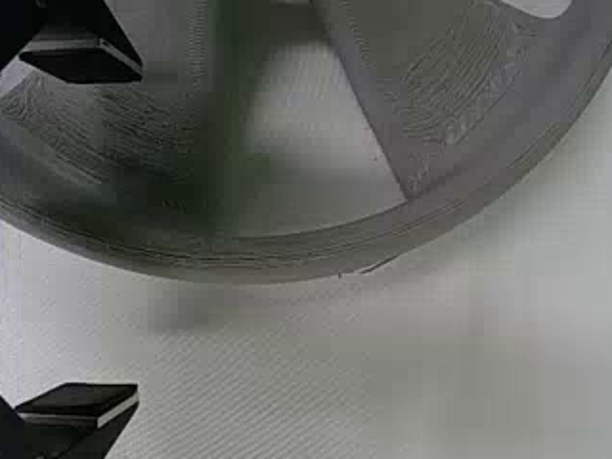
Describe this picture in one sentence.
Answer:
A large grey, round, spoked object like a wheel or spool lies on a pale surface, with two black gripper fingers at the left edge.
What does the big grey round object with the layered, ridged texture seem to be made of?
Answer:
Plastic, possibly 3D-printed
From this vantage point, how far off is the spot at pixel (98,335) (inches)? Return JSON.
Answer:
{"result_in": 6.9}
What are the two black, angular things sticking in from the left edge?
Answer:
Gripper fingers
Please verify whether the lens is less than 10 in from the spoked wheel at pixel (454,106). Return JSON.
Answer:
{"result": true}
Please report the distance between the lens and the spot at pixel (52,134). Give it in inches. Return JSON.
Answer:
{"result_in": 6.2}
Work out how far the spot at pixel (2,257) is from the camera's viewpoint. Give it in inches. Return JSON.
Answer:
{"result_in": 7.0}
